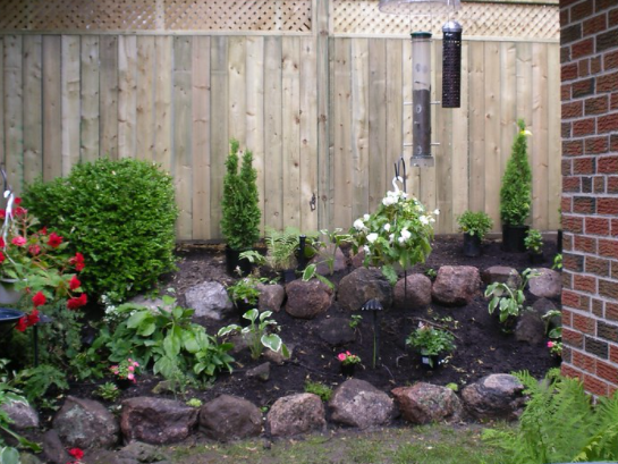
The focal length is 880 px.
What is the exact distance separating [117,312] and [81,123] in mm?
2400

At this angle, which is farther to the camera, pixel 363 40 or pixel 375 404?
pixel 363 40

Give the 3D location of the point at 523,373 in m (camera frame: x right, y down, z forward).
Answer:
(0.86, 0.57, 3.50)

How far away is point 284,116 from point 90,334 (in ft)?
9.34

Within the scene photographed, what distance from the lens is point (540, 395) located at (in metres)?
3.38

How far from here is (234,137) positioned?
8253mm

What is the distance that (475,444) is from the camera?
17.7 ft

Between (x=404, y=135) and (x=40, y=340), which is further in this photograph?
(x=404, y=135)

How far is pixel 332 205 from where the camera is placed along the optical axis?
331 inches

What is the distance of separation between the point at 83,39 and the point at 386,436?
4797mm

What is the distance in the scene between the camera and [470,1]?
28.0ft

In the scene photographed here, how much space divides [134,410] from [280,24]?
4284 millimetres

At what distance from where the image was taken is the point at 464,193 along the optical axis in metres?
8.55

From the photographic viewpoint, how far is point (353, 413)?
19.1 ft

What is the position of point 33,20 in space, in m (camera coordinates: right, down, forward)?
(-2.56, -1.96, 8.25)

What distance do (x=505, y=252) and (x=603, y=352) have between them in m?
4.72

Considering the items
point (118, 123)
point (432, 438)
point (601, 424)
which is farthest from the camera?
point (118, 123)

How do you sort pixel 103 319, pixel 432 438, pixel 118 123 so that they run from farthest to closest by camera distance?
1. pixel 118 123
2. pixel 103 319
3. pixel 432 438

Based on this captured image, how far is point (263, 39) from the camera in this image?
831 centimetres

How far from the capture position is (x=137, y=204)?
7.11 meters

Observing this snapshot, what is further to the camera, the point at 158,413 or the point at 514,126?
the point at 514,126

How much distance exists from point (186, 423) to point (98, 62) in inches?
157

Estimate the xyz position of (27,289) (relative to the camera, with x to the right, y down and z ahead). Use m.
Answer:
(-1.76, 0.36, 5.55)
